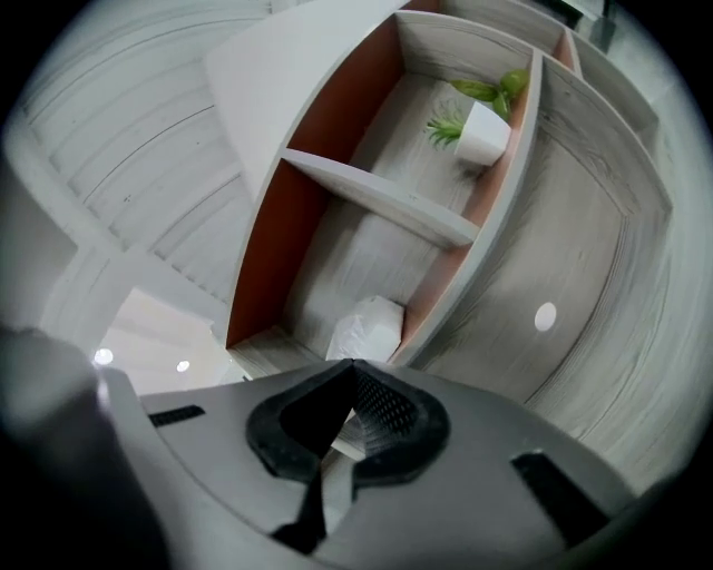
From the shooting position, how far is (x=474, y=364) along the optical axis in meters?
0.239

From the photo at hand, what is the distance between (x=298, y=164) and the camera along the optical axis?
0.154m

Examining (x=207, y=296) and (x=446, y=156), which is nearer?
(x=446, y=156)

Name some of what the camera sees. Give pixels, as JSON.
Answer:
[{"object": "tissue pack", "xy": [367, 328]}]

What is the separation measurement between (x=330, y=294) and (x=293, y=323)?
0.113 meters

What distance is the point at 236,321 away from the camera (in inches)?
8.90

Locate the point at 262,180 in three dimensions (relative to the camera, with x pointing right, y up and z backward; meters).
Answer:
(-0.796, 0.847, -1.194)

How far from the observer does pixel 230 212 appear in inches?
58.84

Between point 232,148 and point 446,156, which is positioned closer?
point 446,156

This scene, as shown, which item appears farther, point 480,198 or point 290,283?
point 290,283

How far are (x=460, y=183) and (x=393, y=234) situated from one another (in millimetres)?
133

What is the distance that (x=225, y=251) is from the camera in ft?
5.547

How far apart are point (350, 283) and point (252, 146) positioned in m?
1.375

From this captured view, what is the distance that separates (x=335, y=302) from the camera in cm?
30.2

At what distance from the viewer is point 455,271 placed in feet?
0.402

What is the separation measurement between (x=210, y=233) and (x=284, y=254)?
1.883 metres

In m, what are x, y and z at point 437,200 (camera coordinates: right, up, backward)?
(0.122, 0.121, -0.226)

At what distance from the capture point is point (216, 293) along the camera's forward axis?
6.029 feet
